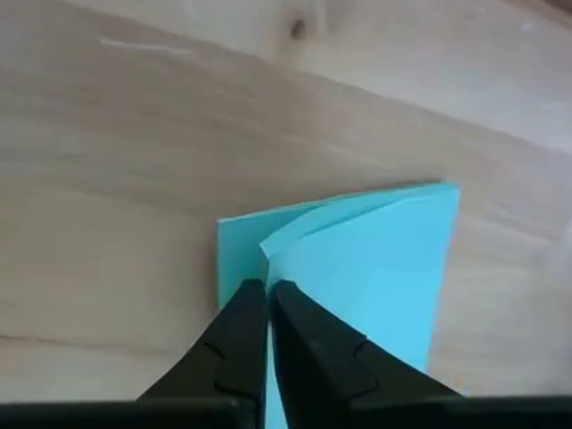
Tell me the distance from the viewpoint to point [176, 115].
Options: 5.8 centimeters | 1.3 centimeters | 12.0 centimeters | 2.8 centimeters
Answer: 12.0 centimeters
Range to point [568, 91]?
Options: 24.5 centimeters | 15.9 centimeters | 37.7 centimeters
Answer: 15.9 centimeters
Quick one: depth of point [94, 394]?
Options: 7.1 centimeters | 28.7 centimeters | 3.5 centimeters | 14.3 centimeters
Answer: 14.3 centimeters
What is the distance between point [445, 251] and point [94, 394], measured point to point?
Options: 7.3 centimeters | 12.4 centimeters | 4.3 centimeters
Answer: 12.4 centimeters
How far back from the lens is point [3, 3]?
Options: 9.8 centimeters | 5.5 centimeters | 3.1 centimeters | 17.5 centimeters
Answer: 9.8 centimeters
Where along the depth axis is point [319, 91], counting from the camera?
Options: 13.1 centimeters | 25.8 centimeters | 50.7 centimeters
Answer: 13.1 centimeters
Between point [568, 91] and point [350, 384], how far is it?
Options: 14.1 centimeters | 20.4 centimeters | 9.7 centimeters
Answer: 14.1 centimeters
